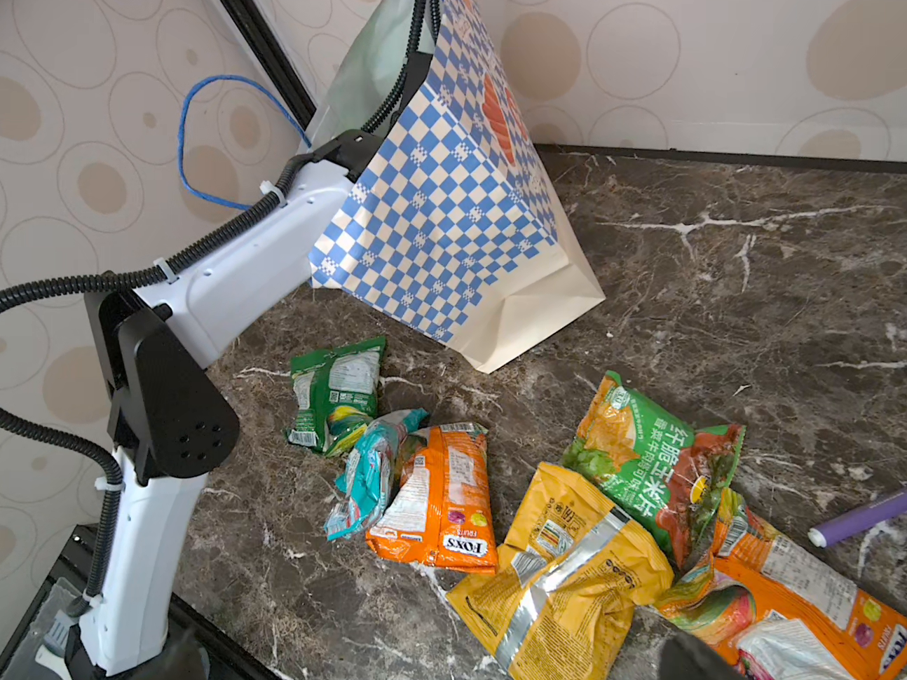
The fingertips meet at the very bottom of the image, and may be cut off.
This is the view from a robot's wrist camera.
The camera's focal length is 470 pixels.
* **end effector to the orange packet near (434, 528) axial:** 0.294 metres
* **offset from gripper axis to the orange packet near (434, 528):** left 0.003 metres and down 0.225 metres
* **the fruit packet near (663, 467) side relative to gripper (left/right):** right
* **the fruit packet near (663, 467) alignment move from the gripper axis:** right 0.201 metres and down 0.152 metres
